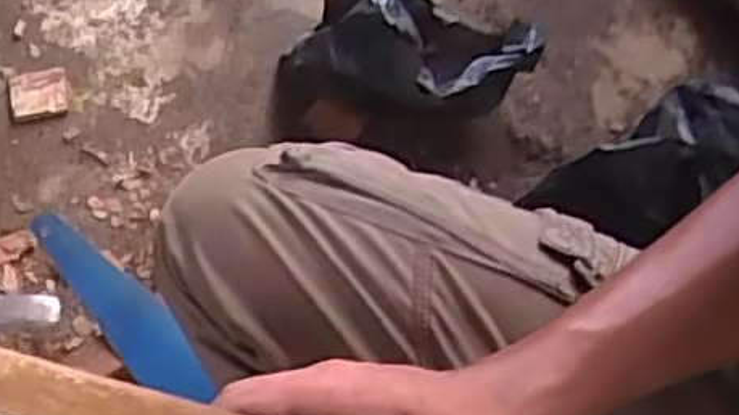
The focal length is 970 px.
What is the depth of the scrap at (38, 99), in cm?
102.0
